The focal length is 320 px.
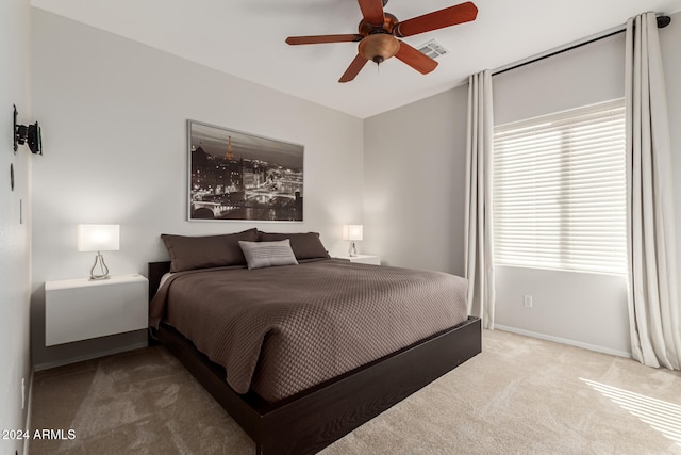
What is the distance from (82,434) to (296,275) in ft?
4.88

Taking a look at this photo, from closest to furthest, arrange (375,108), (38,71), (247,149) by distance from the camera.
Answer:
(38,71) → (247,149) → (375,108)

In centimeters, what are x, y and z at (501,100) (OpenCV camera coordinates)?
(173, -136, 345)

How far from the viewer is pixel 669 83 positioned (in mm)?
2492

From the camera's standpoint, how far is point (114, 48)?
9.14ft

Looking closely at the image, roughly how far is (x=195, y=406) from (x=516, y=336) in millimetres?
2937

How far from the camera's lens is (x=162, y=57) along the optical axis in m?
3.04

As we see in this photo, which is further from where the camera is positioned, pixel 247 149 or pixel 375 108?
pixel 375 108

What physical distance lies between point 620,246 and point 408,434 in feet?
8.16

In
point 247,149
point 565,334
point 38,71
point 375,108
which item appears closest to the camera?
point 38,71

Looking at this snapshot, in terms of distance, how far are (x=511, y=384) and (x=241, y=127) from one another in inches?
136

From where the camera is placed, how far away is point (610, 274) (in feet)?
9.16

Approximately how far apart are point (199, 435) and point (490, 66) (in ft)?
12.9

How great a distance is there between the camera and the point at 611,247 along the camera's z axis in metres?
2.79

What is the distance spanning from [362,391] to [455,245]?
8.44ft

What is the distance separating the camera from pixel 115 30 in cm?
274

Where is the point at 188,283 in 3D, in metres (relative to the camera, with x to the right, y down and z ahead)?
(-1.11, 0.41, 2.34)

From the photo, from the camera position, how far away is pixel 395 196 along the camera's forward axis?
452cm

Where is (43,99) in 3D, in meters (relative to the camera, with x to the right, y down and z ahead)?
(-2.28, -0.98, 2.47)

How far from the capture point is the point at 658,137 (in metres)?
2.45

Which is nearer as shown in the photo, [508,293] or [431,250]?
[508,293]

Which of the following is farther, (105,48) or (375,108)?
(375,108)

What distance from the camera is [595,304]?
285 cm
